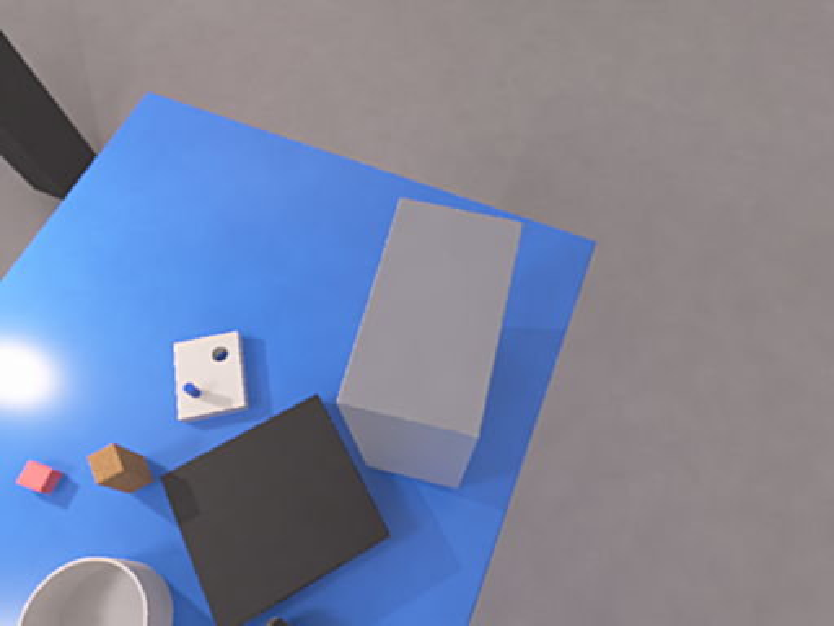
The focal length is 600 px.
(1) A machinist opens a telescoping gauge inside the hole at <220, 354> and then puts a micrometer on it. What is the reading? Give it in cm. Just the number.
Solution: 1.7
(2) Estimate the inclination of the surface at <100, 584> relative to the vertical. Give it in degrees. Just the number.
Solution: 90
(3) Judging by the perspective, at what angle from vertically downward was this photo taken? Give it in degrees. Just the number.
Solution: 24
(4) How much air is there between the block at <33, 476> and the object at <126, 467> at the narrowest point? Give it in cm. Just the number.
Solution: 5.4
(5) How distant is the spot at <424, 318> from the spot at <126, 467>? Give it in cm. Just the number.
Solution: 31.6
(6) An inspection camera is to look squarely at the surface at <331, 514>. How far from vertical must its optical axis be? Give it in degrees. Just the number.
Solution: 0
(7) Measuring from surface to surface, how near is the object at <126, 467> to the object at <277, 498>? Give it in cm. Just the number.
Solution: 1.6
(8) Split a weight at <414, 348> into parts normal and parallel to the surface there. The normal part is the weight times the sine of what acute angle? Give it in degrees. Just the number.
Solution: 90
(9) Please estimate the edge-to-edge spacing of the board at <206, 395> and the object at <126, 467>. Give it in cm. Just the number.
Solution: 4.6
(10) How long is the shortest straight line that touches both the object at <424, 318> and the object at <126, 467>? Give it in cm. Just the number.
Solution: 20.2
